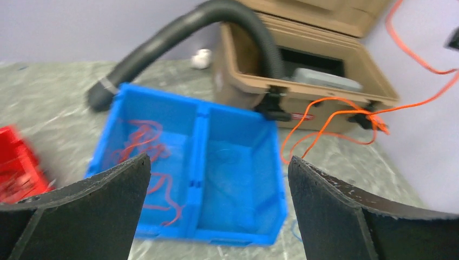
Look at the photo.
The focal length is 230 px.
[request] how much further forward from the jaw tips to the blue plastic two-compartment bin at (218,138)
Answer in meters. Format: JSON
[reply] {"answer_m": 0.245}
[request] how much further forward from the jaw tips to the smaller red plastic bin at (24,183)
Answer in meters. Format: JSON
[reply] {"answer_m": 0.087}
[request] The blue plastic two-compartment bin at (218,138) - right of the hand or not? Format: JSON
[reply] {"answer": false}
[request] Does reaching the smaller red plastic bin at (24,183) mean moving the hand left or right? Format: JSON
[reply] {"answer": "left"}
